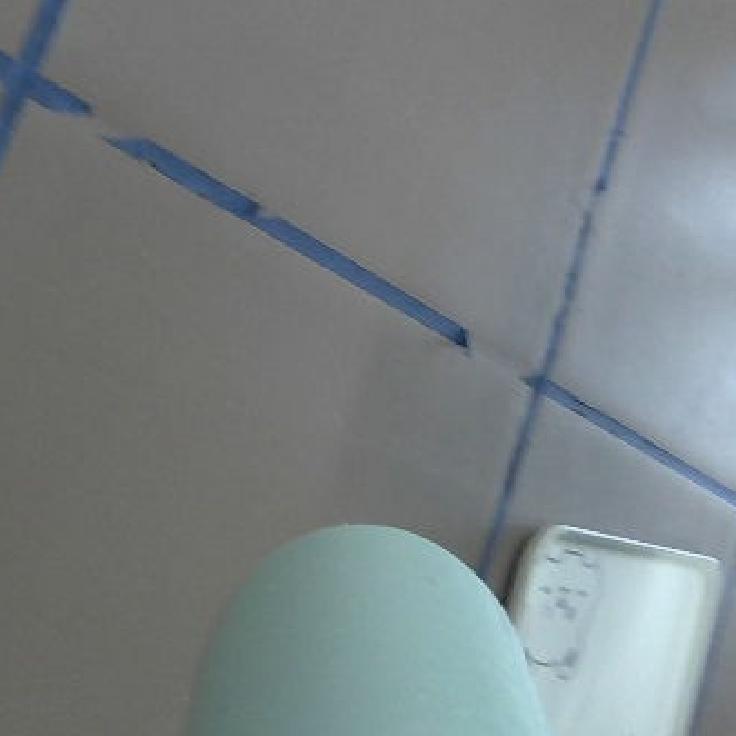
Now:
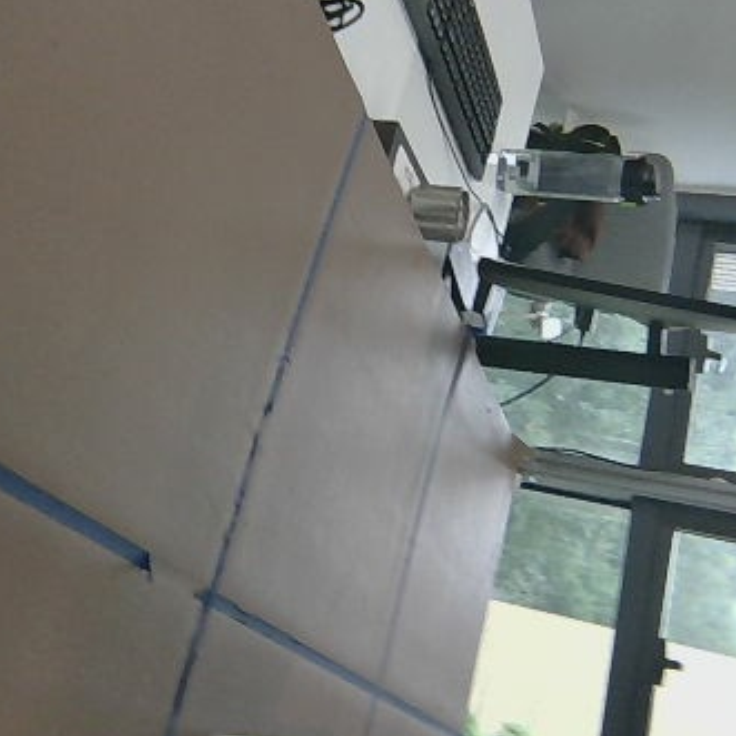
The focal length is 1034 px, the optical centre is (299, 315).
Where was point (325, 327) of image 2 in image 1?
[667, 97]
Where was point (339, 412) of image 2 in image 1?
[689, 196]
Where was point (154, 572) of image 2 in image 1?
[473, 350]
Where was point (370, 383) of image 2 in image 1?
[729, 164]
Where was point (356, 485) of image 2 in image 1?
[716, 281]
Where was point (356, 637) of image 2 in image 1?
[724, 447]
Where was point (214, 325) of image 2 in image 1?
[524, 89]
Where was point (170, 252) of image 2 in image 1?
[463, 5]
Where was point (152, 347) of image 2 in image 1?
[450, 111]
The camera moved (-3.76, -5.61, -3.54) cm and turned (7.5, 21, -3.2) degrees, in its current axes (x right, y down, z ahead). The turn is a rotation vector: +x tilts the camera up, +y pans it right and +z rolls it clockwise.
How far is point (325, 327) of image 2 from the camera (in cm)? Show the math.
Same point in image 1: (667, 97)
Lens distortion: small
With the camera's turn undone = (667, 97) rotated by (-7.5, -21, 3.2) degrees = (277, 254)
Parallax in y = 254 − 327 = -73 px
Pixels from centre = 254 − 315 = -61 px
Depth = (focal length × move down − pixels from centre × move ahead) / parallax = (1034 × (-5.61) − (-61) × (-3.54)) / (-73) = (-5800.74 − 215.94) / (-73) = -6016.68 / (-73) = 82.4 cm
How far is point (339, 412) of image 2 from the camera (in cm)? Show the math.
Same point in image 1: (689, 196)
Lens distortion: small
With the camera's turn undone = (689, 196) rotated by (-7.5, -21, 3.2) degrees = (294, 347)
Parallax in y = 347 − 412 = -65 px
Pixels from centre = 347 − 315 = 32 px
Depth = (focal length × move down − pixels from centre × move ahead) / parallax = (1034 × (-5.61) − 32 × (-3.54)) / (-65) = (-5800.74 − (-113.28)) / (-65) = -5687.46 / (-65) = 87.5 cm
